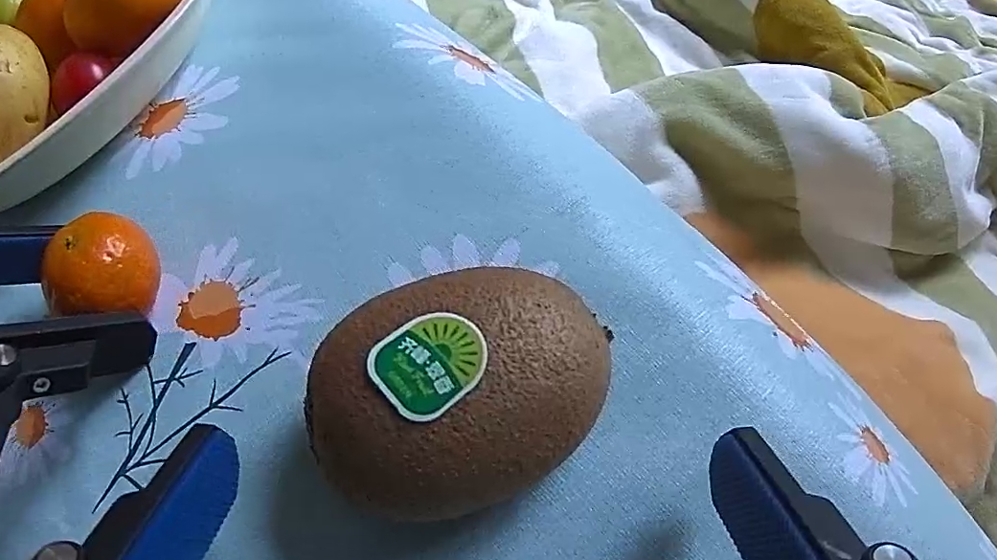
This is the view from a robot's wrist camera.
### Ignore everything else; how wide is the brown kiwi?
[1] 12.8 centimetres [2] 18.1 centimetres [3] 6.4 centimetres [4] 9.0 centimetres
3

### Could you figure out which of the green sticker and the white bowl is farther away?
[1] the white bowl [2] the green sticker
1

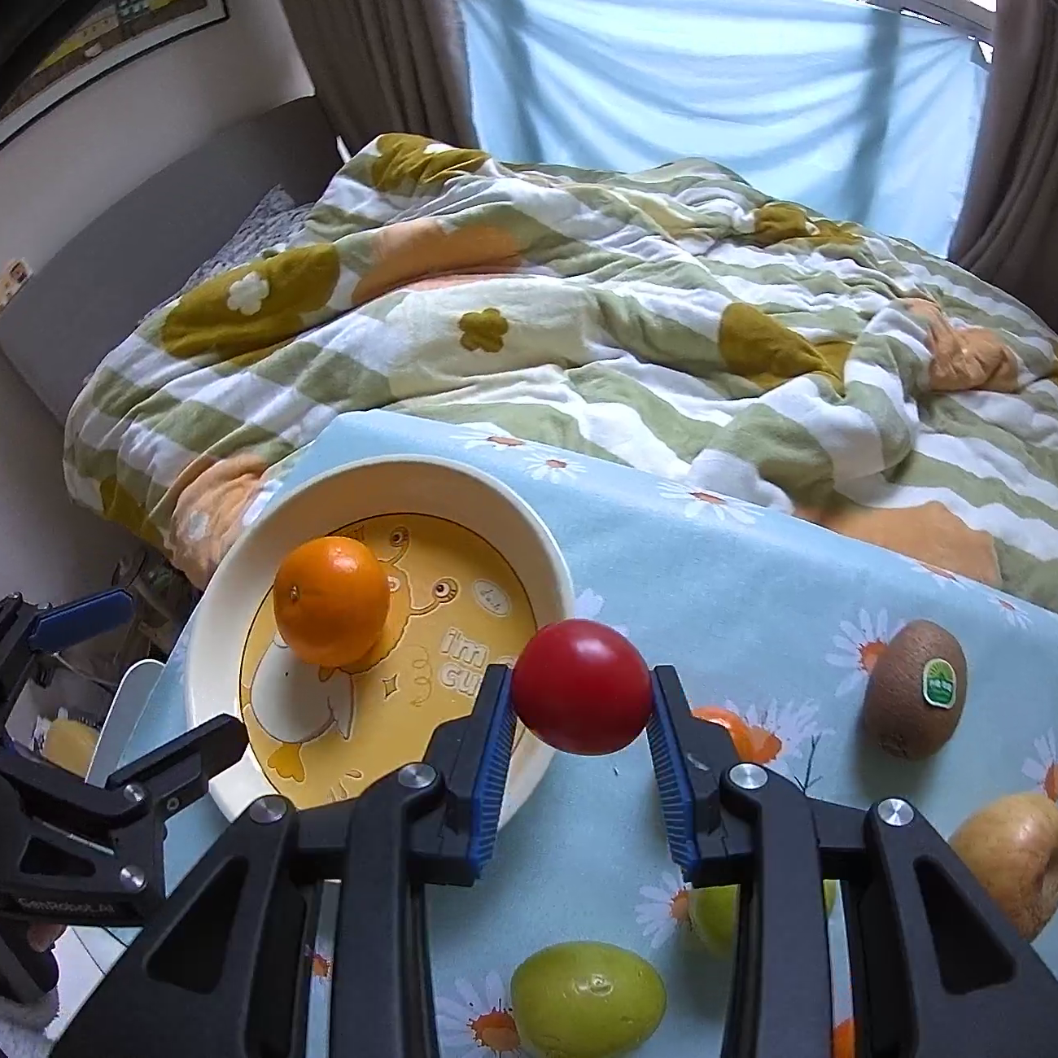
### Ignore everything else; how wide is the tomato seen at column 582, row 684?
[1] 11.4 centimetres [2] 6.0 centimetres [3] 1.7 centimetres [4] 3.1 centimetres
4

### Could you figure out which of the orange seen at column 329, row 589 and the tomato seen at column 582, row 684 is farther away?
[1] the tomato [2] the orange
2

